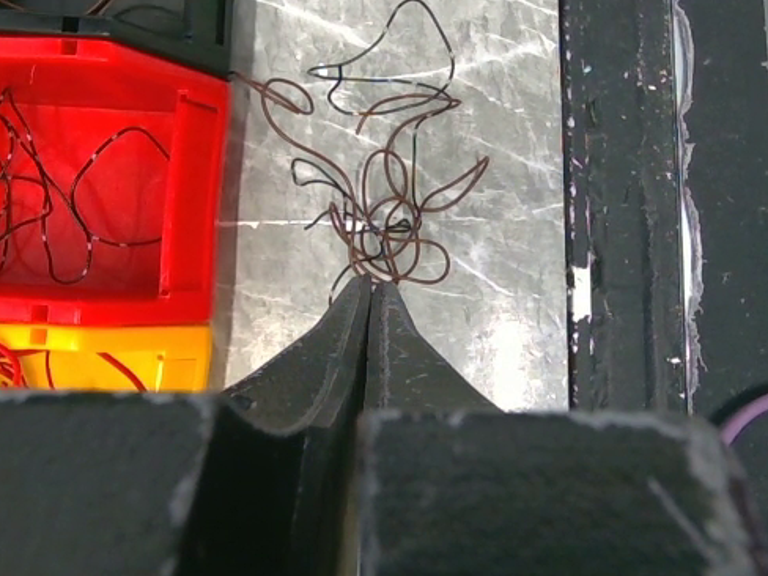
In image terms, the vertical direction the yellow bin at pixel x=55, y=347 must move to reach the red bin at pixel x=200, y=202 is up.
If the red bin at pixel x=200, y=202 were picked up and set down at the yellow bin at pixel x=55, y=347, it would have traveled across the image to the left.
